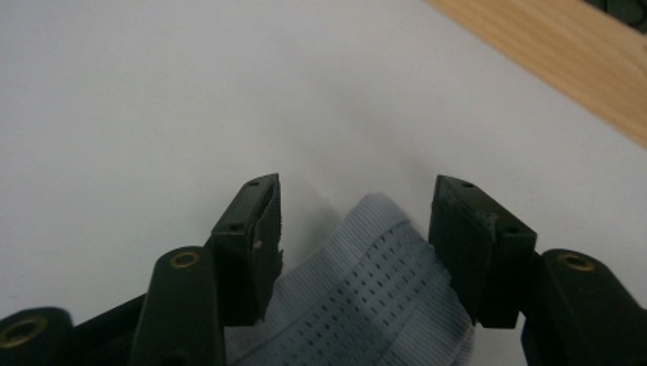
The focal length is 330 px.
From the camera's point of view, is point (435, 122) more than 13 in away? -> No.
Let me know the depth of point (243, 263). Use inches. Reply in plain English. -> From the viewpoint of this photo, point (243, 263) is 2.7 in away.
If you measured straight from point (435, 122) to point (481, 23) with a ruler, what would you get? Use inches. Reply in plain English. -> As the crow flies, point (435, 122) to point (481, 23) is 3.8 in.
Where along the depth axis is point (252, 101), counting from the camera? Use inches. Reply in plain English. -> Point (252, 101) has a depth from the camera of 6.0 in.
